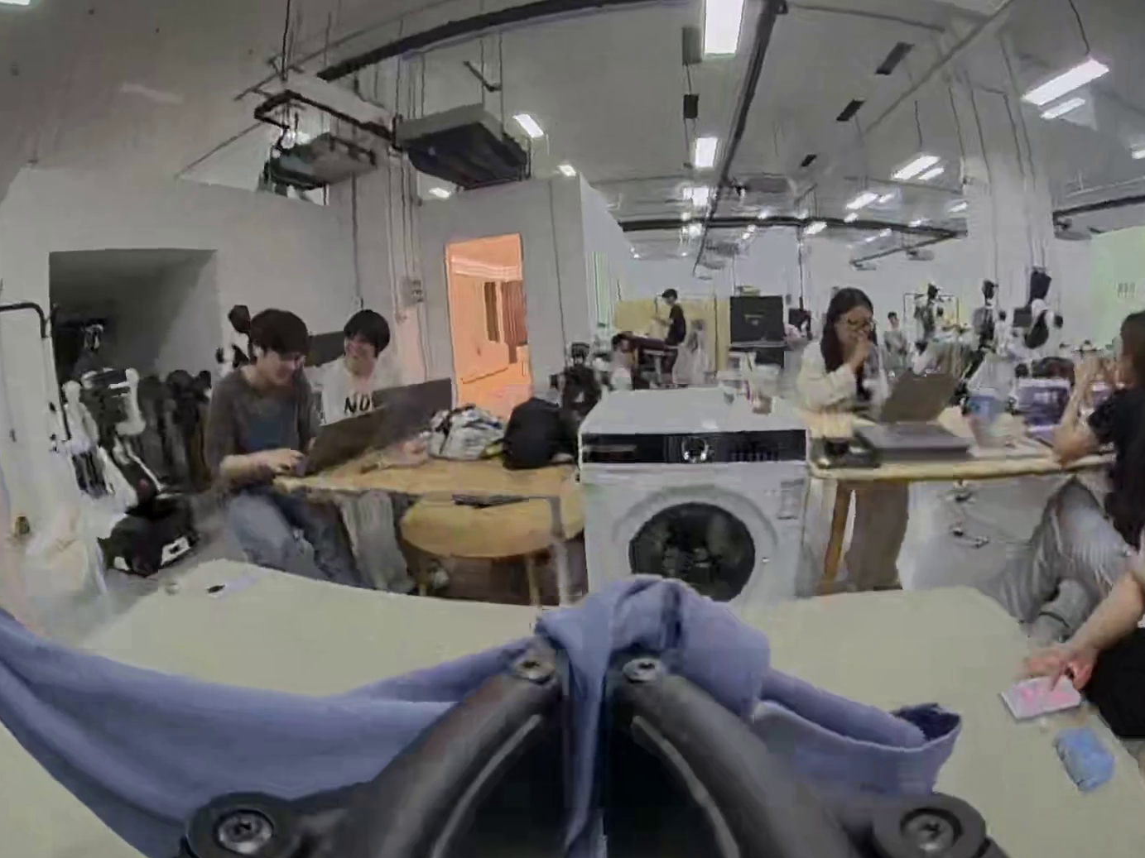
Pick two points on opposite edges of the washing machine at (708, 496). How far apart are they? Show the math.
Real size ≈ 59.3 cm
Opposite edges: (582, 496), (807, 496)
Size in pixels = 807 − 582 = 225 px
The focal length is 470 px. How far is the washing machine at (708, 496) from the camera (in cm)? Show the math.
Distance = focal length × real size / size in pixels = 470 × 59.3 / 225 = 123.9 cm
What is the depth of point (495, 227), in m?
5.81
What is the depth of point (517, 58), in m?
5.19
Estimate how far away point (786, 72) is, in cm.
544.8
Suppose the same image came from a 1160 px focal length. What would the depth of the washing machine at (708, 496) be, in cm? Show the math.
Distance = focal length × real size / size in pixels = 1160 × 59.3 / 225 = 305.7 cm
